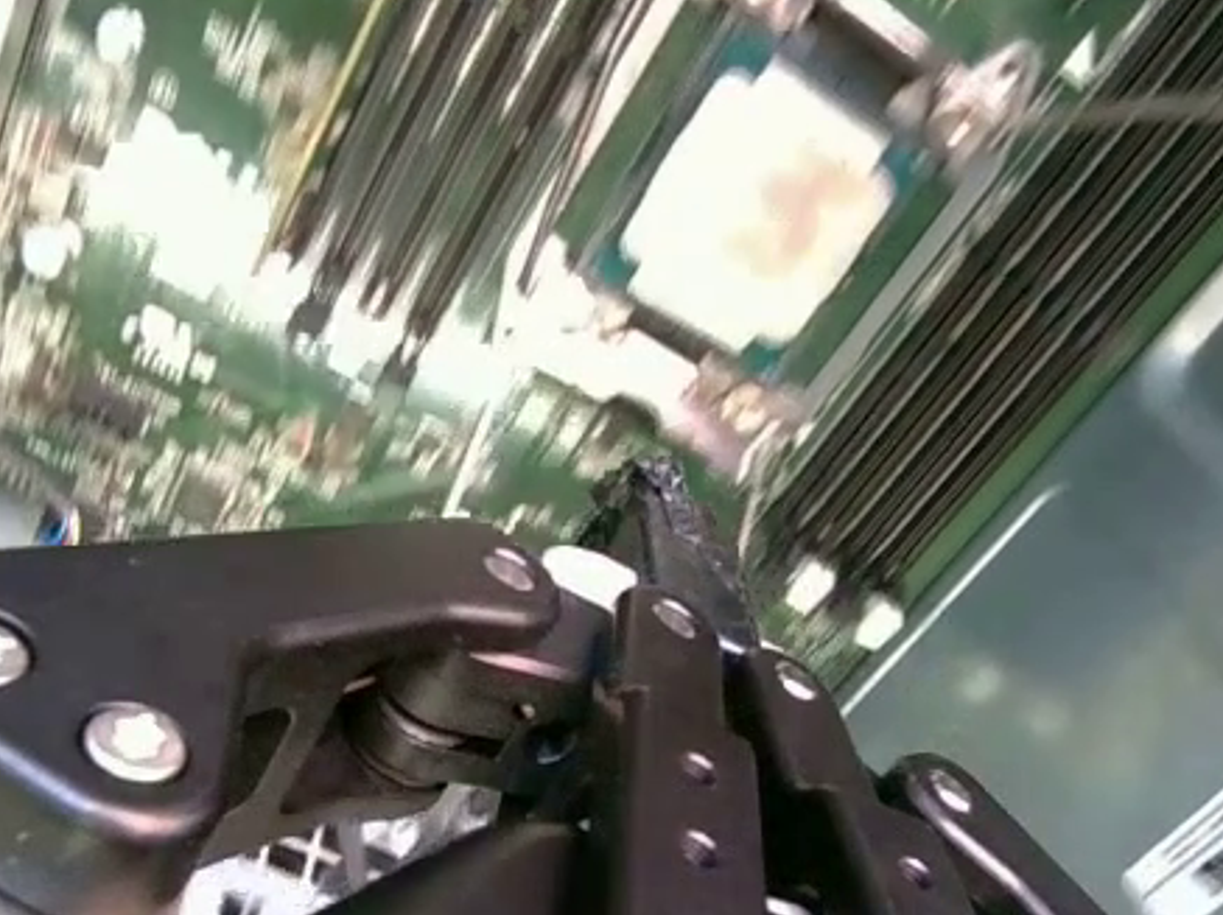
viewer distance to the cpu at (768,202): 0.219 metres
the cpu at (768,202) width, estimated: 0.043 metres
